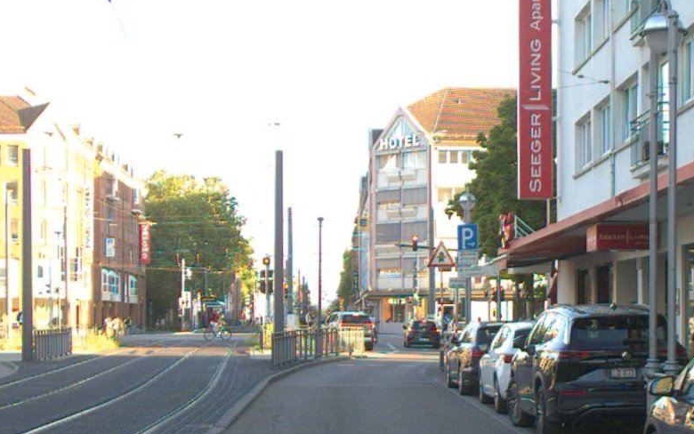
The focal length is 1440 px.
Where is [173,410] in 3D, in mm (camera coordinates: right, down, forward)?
(-2808, 2976, 23054)

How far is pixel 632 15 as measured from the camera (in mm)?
33136

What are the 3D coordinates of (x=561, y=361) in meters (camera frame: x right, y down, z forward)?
(2.55, 1.64, 16.94)

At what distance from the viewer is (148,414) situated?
71.7 feet

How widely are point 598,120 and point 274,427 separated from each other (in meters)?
20.2

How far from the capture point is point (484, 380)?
26042 mm

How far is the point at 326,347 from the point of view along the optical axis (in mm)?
49158

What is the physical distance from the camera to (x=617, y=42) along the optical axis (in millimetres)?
34974

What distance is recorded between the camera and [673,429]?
1128 cm

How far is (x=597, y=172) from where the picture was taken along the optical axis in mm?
37541

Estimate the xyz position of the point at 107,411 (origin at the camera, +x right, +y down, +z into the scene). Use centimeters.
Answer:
(-386, 298, 2303)

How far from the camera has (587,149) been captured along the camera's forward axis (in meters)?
40.4

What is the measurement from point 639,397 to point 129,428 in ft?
22.4

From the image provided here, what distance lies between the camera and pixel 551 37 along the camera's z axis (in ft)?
144
